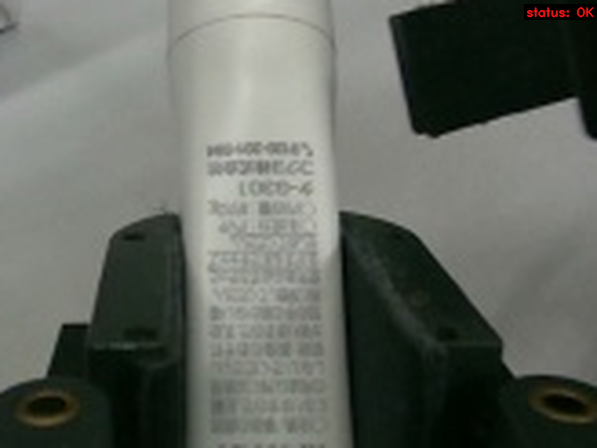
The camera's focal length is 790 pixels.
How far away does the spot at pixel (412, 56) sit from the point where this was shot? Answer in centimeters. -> Maybe 15.2cm.
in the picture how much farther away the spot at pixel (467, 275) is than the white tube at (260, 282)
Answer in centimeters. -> About 14.8cm further away.
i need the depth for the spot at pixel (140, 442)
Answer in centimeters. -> Its depth is about 6.7cm.
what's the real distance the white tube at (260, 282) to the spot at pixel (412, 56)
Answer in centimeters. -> Close to 8.1cm.
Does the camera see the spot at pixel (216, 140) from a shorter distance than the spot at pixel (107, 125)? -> Yes
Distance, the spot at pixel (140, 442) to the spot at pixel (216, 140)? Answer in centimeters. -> My estimate is 3.7cm.
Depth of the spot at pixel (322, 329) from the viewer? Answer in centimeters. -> 8.3cm.
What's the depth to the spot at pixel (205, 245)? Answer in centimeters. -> 8.5cm from the camera.
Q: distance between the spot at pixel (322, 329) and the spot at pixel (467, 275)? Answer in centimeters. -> Just about 15.5cm.
